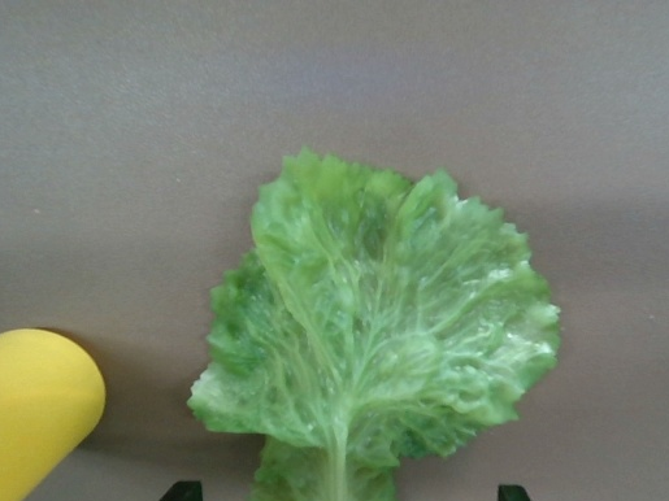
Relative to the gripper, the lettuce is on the right.
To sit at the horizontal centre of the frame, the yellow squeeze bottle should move right.
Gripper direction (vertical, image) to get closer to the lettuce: up.
